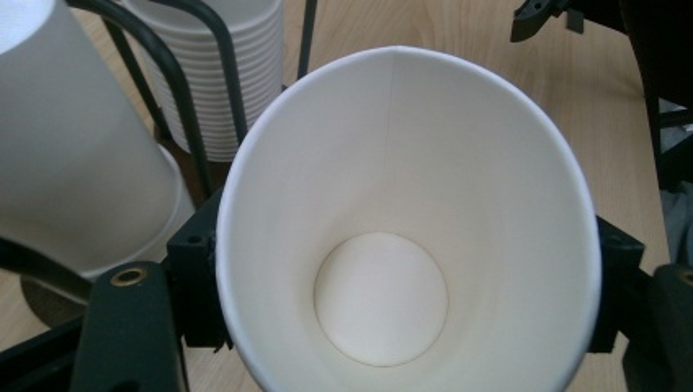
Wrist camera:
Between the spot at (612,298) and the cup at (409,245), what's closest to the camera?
spot at (612,298)
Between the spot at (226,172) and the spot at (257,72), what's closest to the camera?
spot at (257,72)
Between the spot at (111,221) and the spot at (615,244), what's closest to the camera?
spot at (615,244)
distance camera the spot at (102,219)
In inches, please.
4.9
